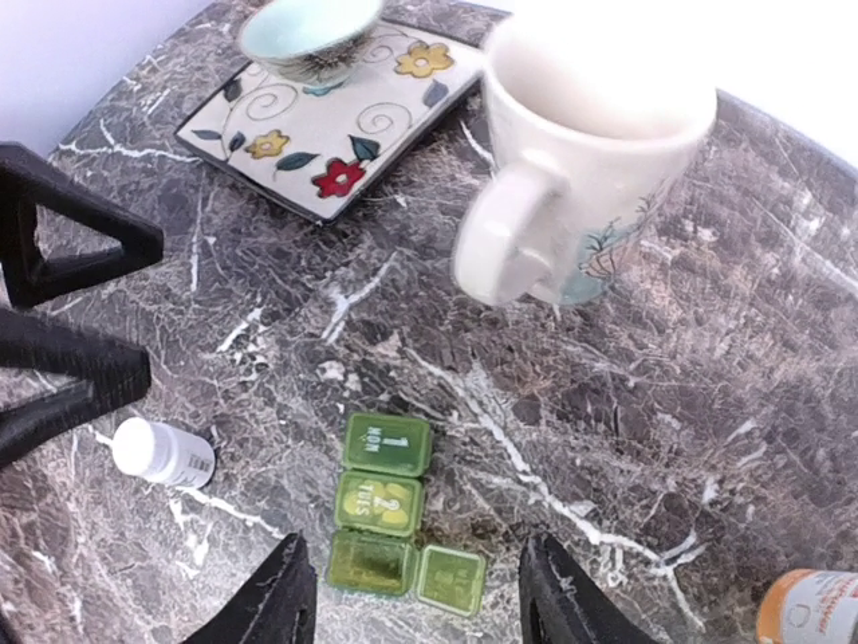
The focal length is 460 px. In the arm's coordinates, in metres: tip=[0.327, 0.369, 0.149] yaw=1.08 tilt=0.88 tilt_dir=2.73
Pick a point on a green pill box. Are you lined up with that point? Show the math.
Green pill box: at (382, 443)
Where the gripper would land if lowered vertically: (445, 537)
Offset right in the picture ≈ -0.028 m
Offset up in the picture ≈ 0.045 m
Picture right, in the arm's axes = (cos(yaw), sin(yaw)) = (cos(1.08), sin(1.08)) = (0.471, 0.882)
Picture up, in the arm's axes = (-sin(yaw), cos(yaw)) = (-0.882, 0.471)
Move = offset right × picture right + offset up × picture up = -0.028 × (0.471, 0.882) + 0.045 × (-0.882, 0.471) = (-0.053, -0.004) m
New position = tip + move = (0.327, 0.369) + (-0.053, -0.004) = (0.274, 0.365) m
Distance to move = √((-0.053)² + (-0.004)²) = 0.053 m
Lined up (within 0.02 m)? 0.053 ≥ 0.02, so no
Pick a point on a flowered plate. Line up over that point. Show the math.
Flowered plate: at (309, 146)
Where the gripper would land if lowered vertically: (445, 537)
Offset right in the picture ≈ -0.092 m
Offset up in the picture ≈ 0.261 m
Picture right, in the arm's axes = (cos(yaw), sin(yaw)) = (cos(1.08), sin(1.08)) = (0.471, 0.882)
Picture up, in the arm's axes = (-sin(yaw), cos(yaw)) = (-0.882, 0.471)
Move = offset right × picture right + offset up × picture up = -0.092 × (0.471, 0.882) + 0.261 × (-0.882, 0.471) = (-0.274, 0.042) m
New position = tip + move = (0.327, 0.369) + (-0.274, 0.042) = (0.053, 0.411) m
Distance to move = √((-0.274)² + 0.042²) = 0.277 m
Lined up before moving (within 0.02 m)? 0.277 ≥ 0.02, so no
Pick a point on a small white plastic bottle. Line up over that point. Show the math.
Small white plastic bottle: at (156, 452)
Where the gripper would land if lowered vertically: (445, 537)
Offset right in the picture ≈ -0.135 m
Offset up in the picture ≈ 0.032 m
Picture right, in the arm's axes = (cos(yaw), sin(yaw)) = (cos(1.08), sin(1.08)) = (0.471, 0.882)
Picture up, in the arm's axes = (-sin(yaw), cos(yaw)) = (-0.882, 0.471)
Move = offset right × picture right + offset up × picture up = -0.135 × (0.471, 0.882) + 0.032 × (-0.882, 0.471) = (-0.092, -0.104) m
New position = tip + move = (0.327, 0.369) + (-0.092, -0.104) = (0.235, 0.265) m
Distance to move = √((-0.092)² + (-0.104)²) = 0.139 m
Lined up before moving (within 0.02 m)? 0.139 ≥ 0.02, so no
